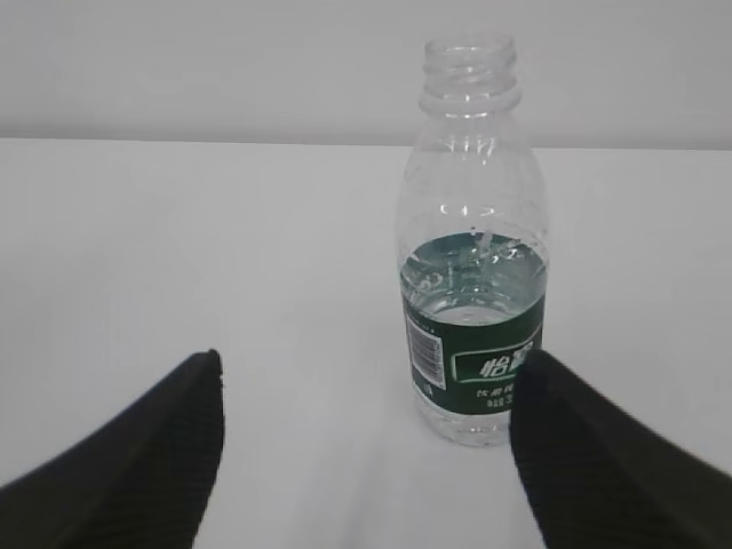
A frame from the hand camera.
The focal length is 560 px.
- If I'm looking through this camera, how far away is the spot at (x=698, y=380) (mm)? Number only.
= 274
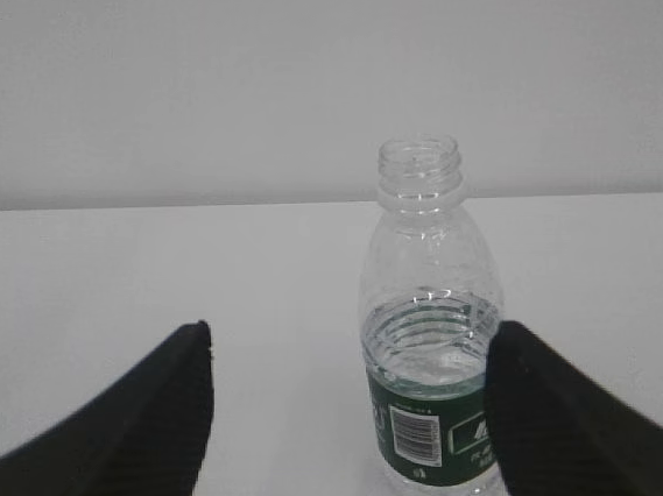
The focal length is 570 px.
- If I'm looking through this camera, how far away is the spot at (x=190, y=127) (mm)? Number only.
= 546
